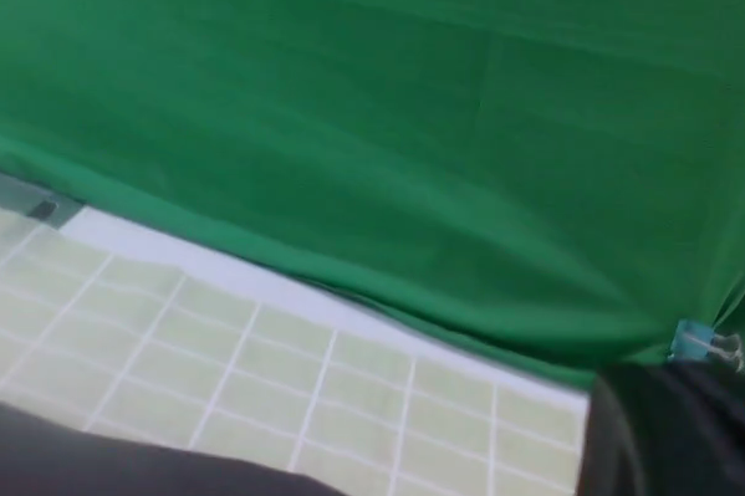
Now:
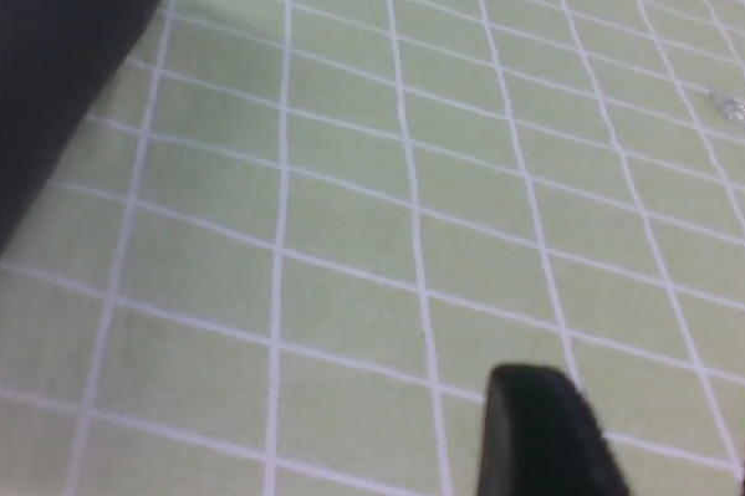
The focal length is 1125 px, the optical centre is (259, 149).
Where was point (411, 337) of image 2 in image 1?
out of view
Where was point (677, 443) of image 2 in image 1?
out of view
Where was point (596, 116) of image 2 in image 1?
out of view
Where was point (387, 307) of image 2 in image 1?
out of view
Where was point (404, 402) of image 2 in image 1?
out of view
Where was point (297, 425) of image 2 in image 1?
out of view
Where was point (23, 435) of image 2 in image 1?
out of view
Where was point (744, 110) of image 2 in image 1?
out of view
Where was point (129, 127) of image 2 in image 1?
out of view
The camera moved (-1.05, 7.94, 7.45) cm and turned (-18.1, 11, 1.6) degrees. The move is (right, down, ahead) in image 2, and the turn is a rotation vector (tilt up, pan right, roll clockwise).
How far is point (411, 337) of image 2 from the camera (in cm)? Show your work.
In image 1: out of view, so can't triangulate
Depth by eye ≈ 34.7 cm
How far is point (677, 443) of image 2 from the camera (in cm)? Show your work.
In image 1: out of view, so can't triangulate
Depth by eye ≈ 34.8 cm
